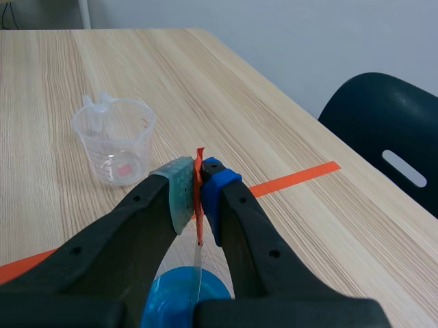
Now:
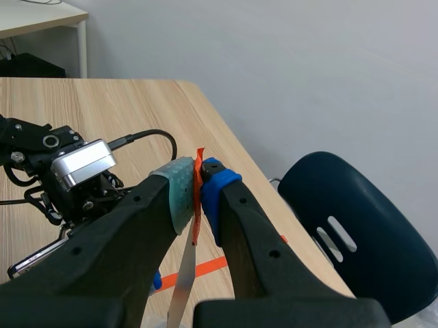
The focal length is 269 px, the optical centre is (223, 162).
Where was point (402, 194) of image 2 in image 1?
out of view
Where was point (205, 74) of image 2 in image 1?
[217, 27]
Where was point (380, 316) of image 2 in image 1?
on the gripper
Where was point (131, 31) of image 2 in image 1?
out of view
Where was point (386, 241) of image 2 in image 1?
out of view
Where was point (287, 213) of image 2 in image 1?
[334, 140]
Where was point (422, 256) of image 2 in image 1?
out of view
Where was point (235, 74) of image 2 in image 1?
[250, 20]
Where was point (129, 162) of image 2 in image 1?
[137, 97]
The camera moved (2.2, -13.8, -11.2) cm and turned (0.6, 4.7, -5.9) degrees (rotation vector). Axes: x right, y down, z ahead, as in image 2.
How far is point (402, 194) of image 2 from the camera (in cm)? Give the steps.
Match in image 1: out of view, so can't triangulate
Estimated depth ≈ 105.8 cm
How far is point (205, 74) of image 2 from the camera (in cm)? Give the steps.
Match in image 1: (217, 27)
Lens distortion: small
Corrected for the turn = (217, 27) rotated by (-0.6, -4.7, 5.9) degrees = (209, 29)
Shift in y = 29 - 74 = -45 px
Pixels from centre = 29 - 162 = -133 px
Depth = (focal length × move down - pixels from centre × move ahead) / shift = (269 × (-13.8) - (-133) × (-11.2)) / (-45) = (-3712.2 - 1489.6) / (-45) = -5201.8 / (-45) = 115.6 cm
